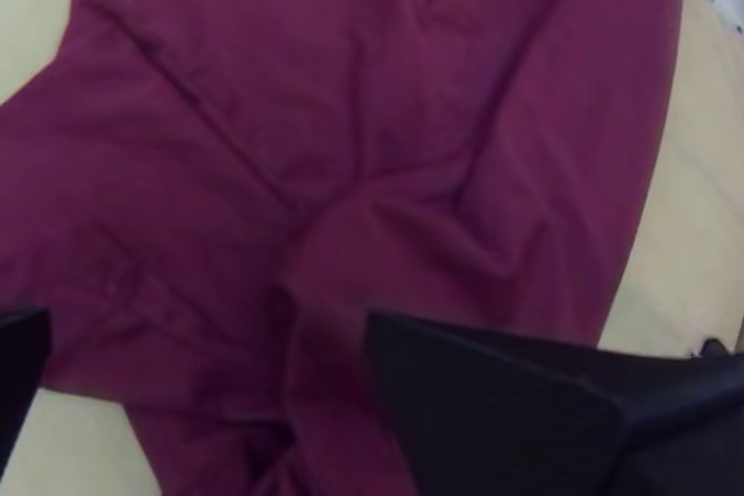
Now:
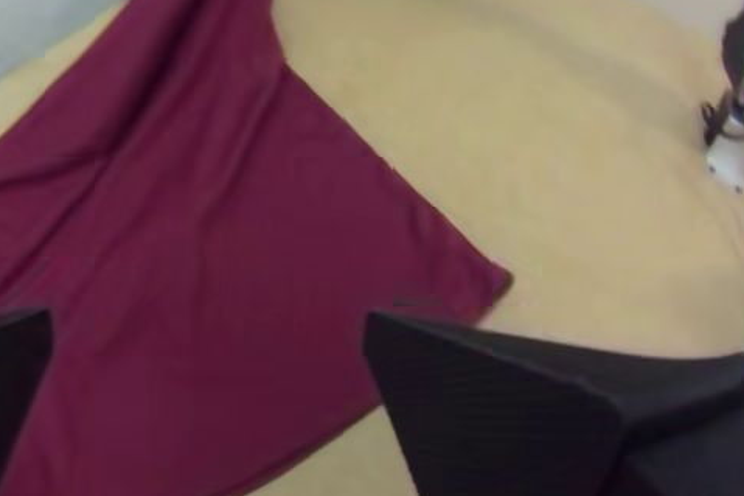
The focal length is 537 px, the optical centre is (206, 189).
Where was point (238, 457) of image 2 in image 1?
[119, 285]
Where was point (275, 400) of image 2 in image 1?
[169, 202]
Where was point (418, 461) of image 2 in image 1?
on the gripper
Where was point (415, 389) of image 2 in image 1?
on the gripper
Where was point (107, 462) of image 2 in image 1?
out of view
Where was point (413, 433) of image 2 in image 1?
on the gripper
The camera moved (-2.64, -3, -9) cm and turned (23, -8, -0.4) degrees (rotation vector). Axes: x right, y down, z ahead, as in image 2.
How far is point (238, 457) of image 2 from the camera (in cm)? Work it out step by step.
In image 1: (119, 285)
Lens distortion: too large to triangulate
Depth ≈ 28.1 cm
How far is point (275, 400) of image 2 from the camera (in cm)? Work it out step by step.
In image 1: (169, 202)
Lens distortion: too large to triangulate
Depth ≈ 30.1 cm
